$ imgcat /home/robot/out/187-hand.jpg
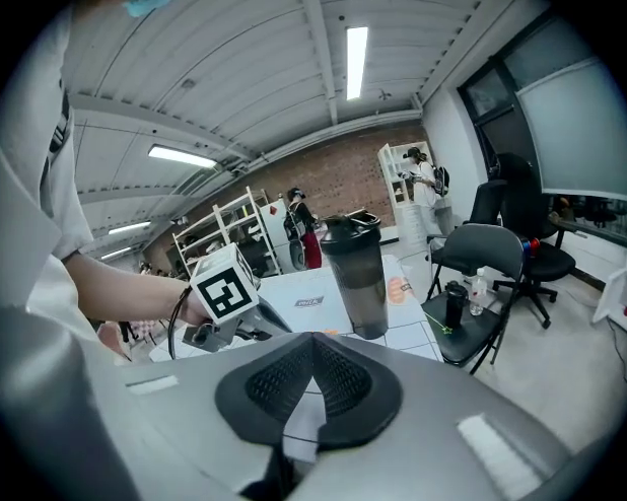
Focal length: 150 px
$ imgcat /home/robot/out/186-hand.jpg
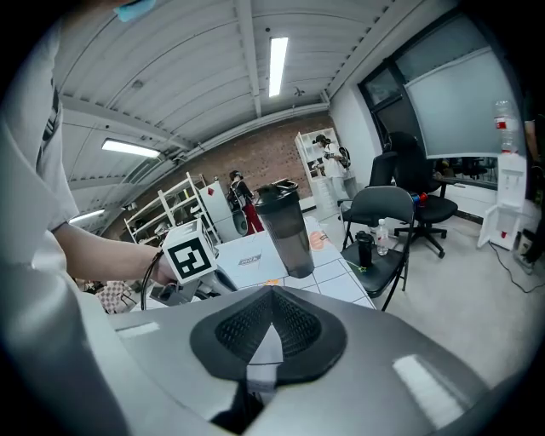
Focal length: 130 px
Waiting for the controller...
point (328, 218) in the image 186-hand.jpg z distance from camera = 259cm
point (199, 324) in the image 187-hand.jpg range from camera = 19cm
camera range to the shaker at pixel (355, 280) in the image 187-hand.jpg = 21cm
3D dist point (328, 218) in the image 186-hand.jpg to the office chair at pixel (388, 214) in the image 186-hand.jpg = 200cm
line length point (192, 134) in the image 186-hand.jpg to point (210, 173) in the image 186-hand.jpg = 110cm
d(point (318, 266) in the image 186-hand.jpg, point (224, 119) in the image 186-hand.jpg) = 357cm
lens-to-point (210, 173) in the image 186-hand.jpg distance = 317cm
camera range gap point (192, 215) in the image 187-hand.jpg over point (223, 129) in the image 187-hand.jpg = 205cm
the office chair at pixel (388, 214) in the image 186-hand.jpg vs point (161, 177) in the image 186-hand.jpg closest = The office chair at pixel (388, 214) in the image 186-hand.jpg
